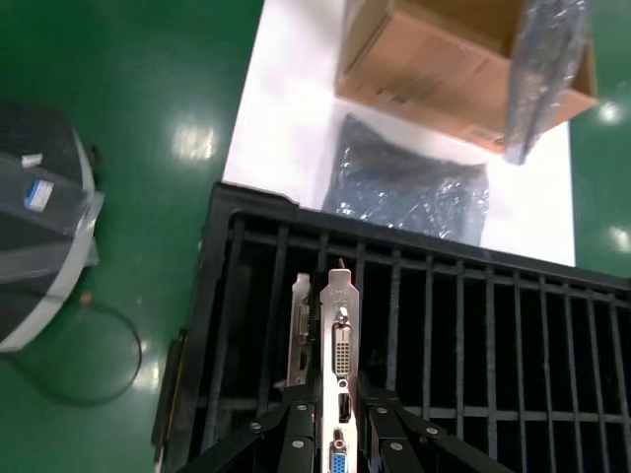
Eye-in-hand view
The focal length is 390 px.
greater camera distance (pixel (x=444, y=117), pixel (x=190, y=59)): pixel (x=190, y=59)
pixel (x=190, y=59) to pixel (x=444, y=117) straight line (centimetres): 90.7
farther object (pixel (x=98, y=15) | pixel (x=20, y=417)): pixel (x=98, y=15)
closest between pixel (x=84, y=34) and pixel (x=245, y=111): pixel (x=245, y=111)
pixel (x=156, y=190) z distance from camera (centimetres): 105.0
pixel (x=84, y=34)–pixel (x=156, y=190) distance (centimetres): 48.7
